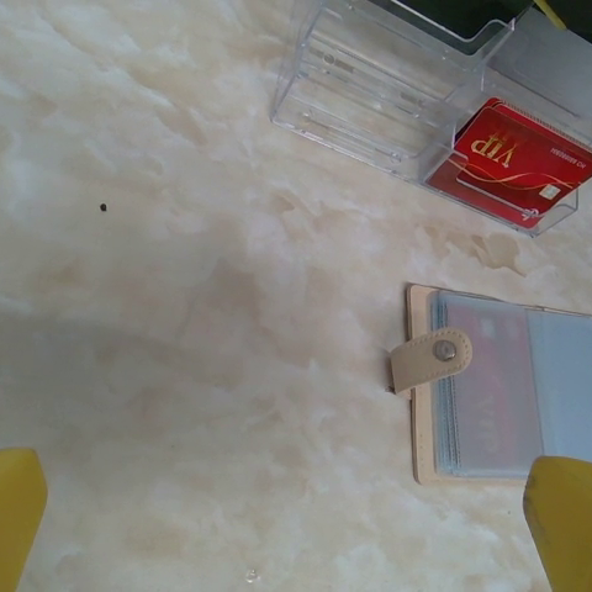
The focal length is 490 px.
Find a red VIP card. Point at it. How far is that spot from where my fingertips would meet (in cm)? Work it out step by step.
Where the fingertips would meet: pixel (285, 477), depth ~ 9.4 cm
Red VIP card: pixel (509, 157), depth ~ 28.1 cm
Ahead = object depth - fingertip depth = 28.1 - 9.4 = 18.7 cm
Right of the fingertips ~ 13.2 cm
Down from the fingertips ~ -11.8 cm
Straight-line distance = sqrt(ahead**2 + right**2 + down**2) = sqrt(18.7**2 + 13.2**2 + (-11.8)**2) = 25.8 cm
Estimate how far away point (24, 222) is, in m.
0.200
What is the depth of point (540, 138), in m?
0.272
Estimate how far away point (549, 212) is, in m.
0.307
